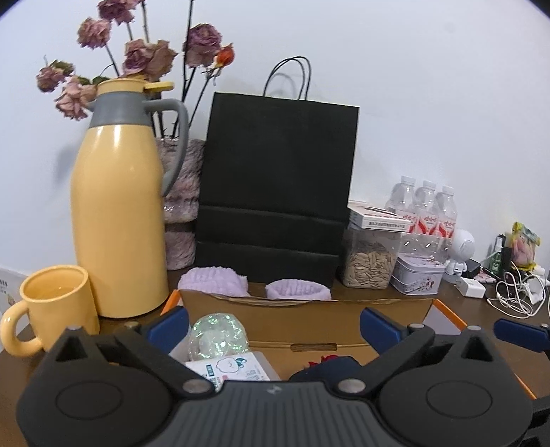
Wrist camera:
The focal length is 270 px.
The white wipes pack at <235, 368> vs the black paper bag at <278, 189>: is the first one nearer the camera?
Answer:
Yes.
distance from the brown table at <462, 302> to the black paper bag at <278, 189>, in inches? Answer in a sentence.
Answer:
A string stretched from the brown table at <462, 302> to the black paper bag at <278, 189> would measure 17.3 in.
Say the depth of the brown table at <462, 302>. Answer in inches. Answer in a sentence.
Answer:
The z-distance from the camera to the brown table at <462, 302> is 16.8 in.
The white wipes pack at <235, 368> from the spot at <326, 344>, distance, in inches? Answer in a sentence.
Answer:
The spot at <326, 344> lies at a distance from the white wipes pack at <235, 368> of about 6.3 in.
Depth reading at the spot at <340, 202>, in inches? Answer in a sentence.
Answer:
Relative to the camera, the spot at <340, 202> sits at a depth of 16.9 in.
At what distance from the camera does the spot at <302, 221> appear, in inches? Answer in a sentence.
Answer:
The range from the camera to the spot at <302, 221> is 17.3 in.
